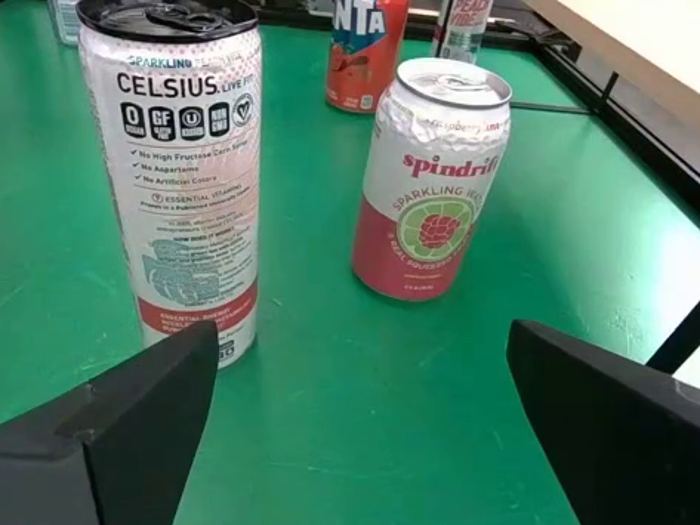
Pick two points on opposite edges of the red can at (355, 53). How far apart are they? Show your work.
Actual span ~ 6.3 cm
Edge pixels: (330, 50), (397, 58)
Apparent span = sqrt((397 - 330)**2 + (58 - 50)**2) = 67 px
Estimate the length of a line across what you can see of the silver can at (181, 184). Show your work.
Actual span ~ 5.0 cm
Edge pixels: (111, 184), (258, 184)
Apparent span = 258 - 111 = 147 px
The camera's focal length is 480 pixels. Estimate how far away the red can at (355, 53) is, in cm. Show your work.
Distance = focal length * actual span / apparent span = 480 * 6.3 / 67 = 45.1 cm
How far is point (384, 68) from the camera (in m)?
0.446
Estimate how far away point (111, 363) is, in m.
0.230
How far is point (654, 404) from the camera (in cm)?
6.7
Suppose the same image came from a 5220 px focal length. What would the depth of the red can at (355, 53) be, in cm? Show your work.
Distance = focal length * actual span / apparent span = 5220 * 6.3 / 67 = 490.8 cm
